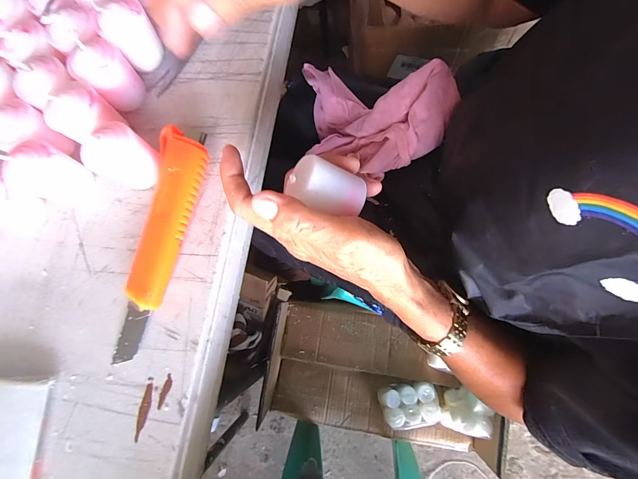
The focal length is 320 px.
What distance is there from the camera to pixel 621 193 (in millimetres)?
114

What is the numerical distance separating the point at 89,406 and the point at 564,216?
1.001 feet

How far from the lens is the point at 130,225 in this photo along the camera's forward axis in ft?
0.805

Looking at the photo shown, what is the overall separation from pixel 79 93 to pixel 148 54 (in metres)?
0.070

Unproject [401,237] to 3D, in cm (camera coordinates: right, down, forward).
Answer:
(9.3, -0.2, 35.7)

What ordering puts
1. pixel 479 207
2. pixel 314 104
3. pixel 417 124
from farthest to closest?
pixel 314 104, pixel 417 124, pixel 479 207

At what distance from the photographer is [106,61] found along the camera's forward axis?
0.231 meters

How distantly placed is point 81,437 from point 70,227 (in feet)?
0.496

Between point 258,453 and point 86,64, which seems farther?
point 258,453

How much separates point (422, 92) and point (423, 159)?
2.74 inches

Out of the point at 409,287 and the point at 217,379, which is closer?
the point at 409,287

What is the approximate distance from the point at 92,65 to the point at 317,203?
195 millimetres

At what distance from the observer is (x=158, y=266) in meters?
0.221

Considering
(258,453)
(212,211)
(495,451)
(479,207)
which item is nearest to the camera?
(479,207)

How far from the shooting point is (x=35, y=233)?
0.249 metres

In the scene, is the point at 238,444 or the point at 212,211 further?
the point at 238,444

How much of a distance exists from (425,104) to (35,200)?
36.5 cm

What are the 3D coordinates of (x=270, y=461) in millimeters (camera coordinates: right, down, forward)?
(-134, 612, 875)

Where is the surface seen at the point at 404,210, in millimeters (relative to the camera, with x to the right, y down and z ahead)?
(99, -33, 367)

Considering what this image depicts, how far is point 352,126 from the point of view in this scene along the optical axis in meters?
0.389

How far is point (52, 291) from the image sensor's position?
0.239m

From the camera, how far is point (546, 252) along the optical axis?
0.158 m

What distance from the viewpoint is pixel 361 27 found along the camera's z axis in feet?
1.588
